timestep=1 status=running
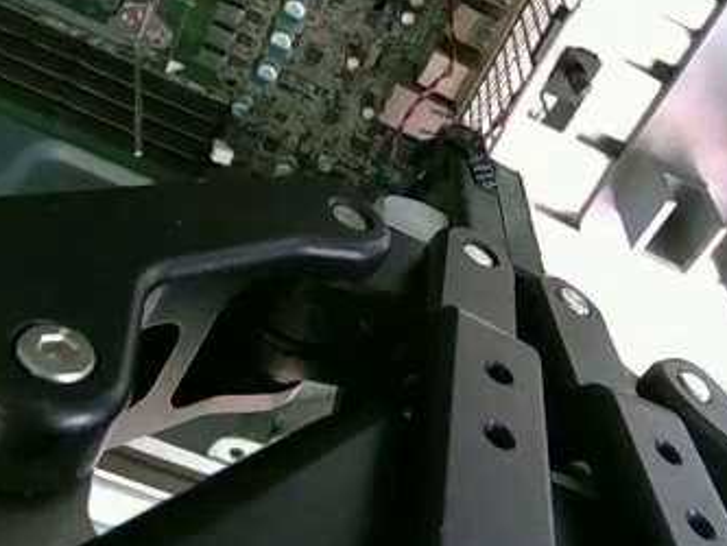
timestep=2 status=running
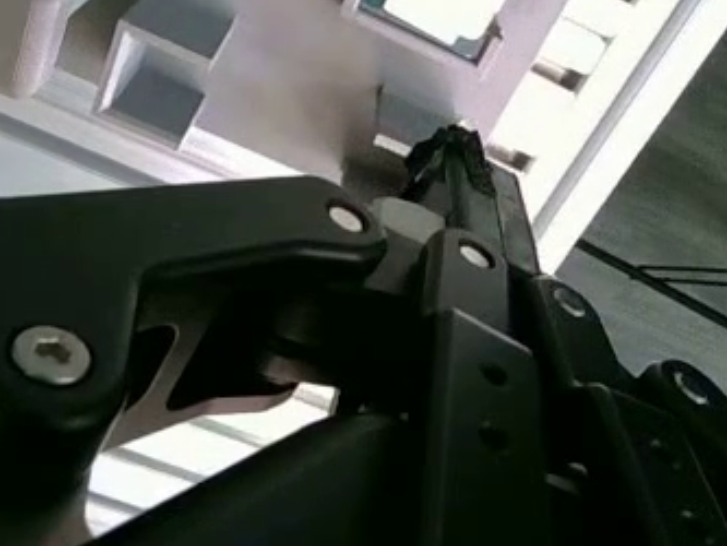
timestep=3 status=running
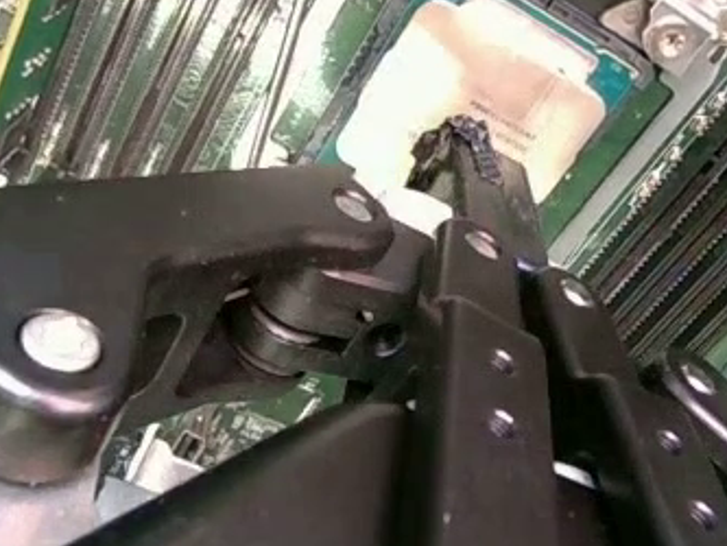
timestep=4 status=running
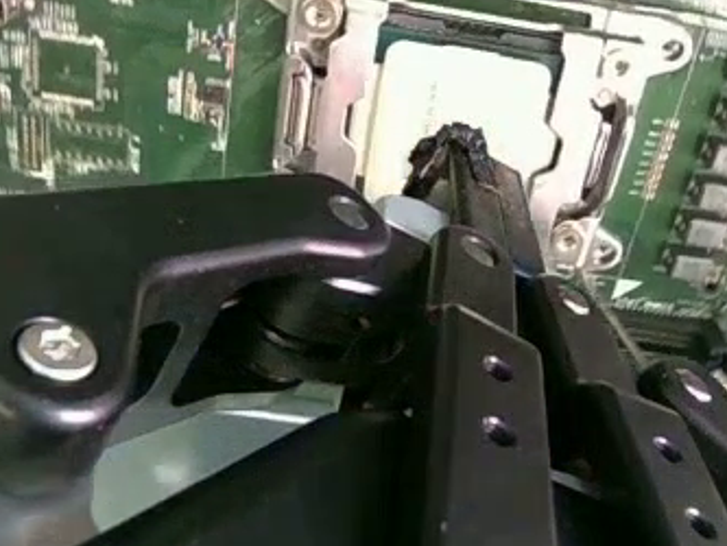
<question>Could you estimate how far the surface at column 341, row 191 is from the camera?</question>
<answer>12.4 cm</answer>
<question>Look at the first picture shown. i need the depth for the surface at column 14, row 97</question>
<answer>36.6 cm</answer>
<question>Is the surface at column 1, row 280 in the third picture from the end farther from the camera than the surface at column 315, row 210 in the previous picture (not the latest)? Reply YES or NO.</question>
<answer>NO</answer>
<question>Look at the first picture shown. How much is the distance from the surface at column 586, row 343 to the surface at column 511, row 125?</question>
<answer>9.1 cm</answer>
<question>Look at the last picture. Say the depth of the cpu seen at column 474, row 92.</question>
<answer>19.9 cm</answer>
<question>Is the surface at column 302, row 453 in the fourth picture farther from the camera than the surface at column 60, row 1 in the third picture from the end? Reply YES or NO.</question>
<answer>NO</answer>
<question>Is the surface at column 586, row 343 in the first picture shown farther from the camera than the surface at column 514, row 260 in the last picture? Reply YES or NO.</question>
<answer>NO</answer>
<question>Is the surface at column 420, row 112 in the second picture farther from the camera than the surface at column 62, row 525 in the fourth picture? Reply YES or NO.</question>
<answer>YES</answer>
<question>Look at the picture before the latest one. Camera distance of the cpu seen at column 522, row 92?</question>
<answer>16.6 cm</answer>
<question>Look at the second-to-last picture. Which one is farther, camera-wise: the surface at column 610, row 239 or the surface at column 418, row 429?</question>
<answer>the surface at column 610, row 239</answer>
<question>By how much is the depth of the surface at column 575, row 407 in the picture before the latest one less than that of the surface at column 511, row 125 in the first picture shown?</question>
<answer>9.0 cm</answer>
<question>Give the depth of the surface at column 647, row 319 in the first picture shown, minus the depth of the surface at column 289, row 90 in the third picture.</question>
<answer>25.6 cm</answer>
